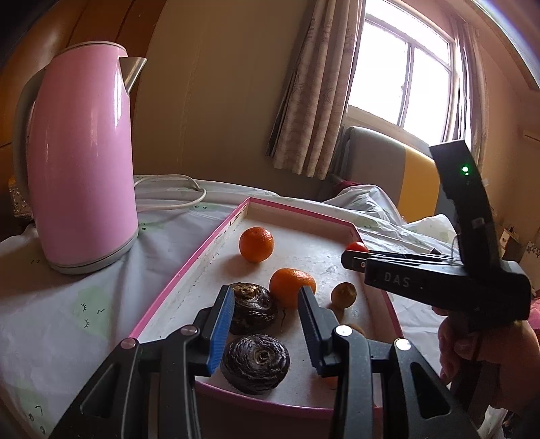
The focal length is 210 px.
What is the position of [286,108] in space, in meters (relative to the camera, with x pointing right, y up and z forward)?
(0.114, 0.698, 0.980)

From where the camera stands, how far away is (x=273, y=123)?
1.136 meters

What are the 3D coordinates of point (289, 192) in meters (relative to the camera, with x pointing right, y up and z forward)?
(0.155, 0.281, 1.308)

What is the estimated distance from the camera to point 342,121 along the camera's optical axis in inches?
41.10

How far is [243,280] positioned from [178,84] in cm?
145.2

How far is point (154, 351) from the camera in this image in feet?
0.218

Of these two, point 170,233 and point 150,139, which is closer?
point 170,233

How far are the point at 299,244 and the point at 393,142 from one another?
1174mm

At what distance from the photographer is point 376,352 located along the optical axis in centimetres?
6.5

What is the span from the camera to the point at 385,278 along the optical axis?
0.108m

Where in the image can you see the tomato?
[357,247]

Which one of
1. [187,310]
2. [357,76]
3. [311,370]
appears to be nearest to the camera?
[311,370]

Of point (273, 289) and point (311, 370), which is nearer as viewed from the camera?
point (311, 370)

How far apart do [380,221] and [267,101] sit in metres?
1.038

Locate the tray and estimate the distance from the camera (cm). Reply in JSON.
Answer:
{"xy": [189, 270], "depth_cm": 17.2}

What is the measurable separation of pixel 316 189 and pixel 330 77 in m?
0.700

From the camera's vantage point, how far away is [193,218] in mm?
299

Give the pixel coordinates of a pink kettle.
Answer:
(79, 159)

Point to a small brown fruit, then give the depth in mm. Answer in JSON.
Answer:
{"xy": [343, 294], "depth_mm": 181}

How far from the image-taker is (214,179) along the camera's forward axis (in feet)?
4.287

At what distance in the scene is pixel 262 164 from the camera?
4.100ft
